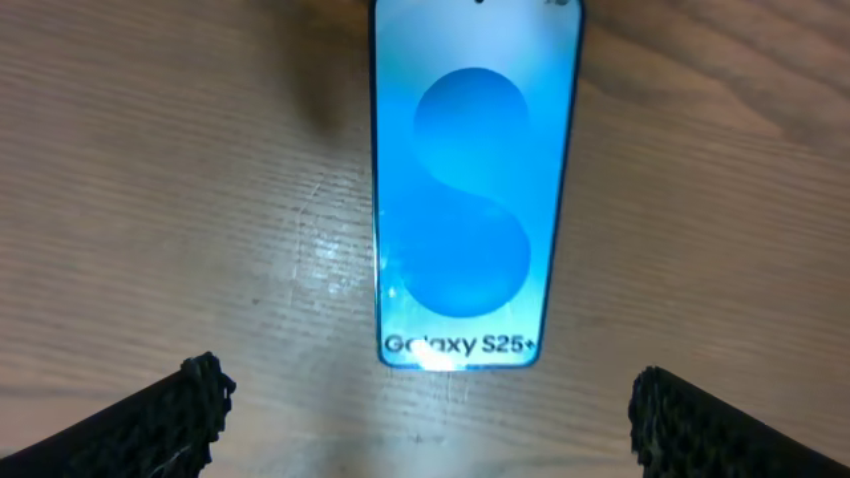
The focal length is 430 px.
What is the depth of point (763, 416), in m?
0.232
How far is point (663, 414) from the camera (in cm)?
8.6
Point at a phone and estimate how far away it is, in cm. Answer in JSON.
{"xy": [476, 57], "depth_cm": 15.4}
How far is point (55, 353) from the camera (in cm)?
19.6
